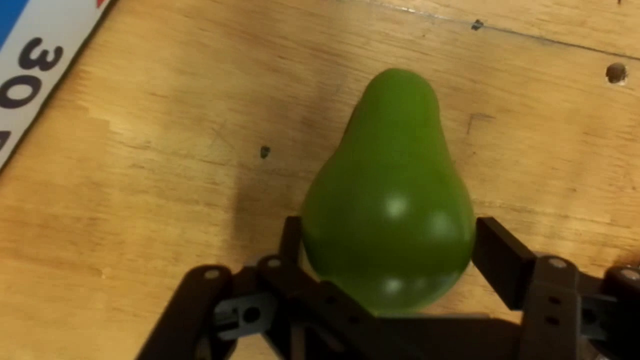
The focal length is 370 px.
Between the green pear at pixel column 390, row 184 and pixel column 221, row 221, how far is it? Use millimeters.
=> 88
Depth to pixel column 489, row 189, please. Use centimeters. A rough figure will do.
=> 18
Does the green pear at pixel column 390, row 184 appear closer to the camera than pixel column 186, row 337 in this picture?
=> Nope.
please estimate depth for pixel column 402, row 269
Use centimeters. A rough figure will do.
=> 13
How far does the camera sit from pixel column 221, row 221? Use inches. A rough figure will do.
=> 7
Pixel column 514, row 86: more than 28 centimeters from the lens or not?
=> Nope.
